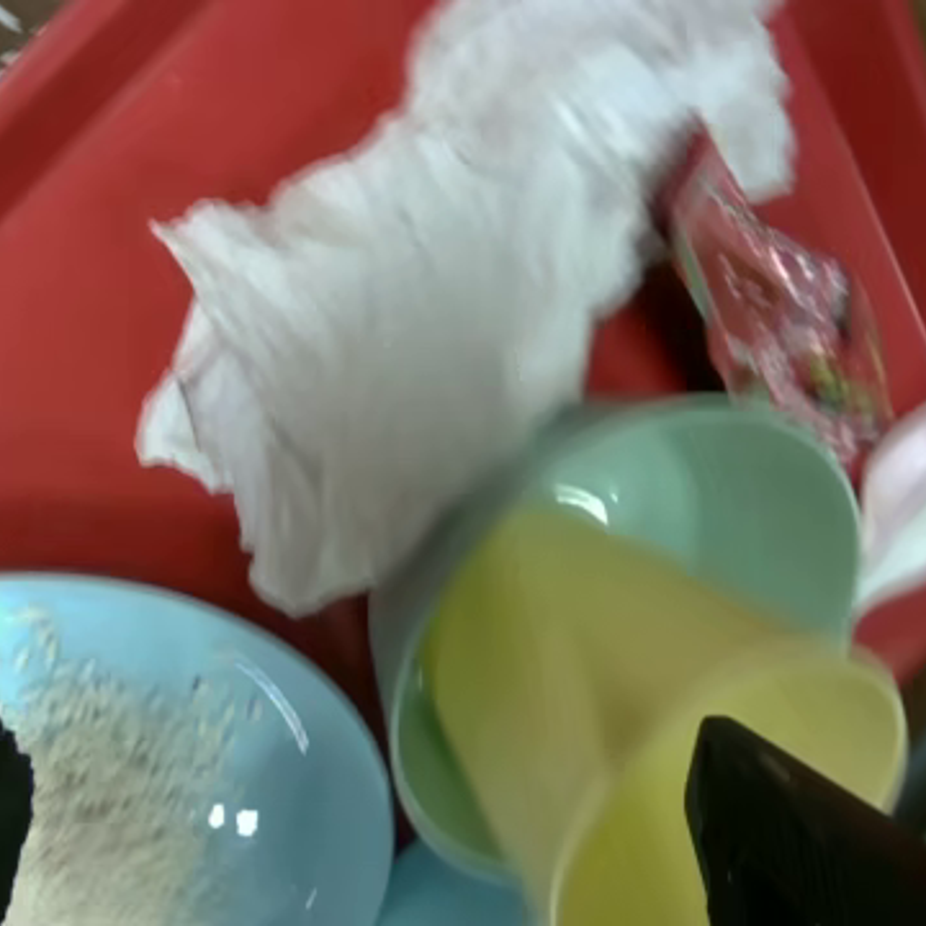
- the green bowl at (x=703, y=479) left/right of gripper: Right.
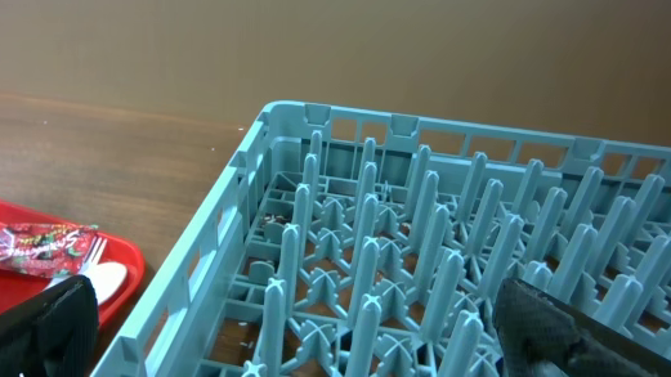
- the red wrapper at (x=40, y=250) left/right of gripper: Left.
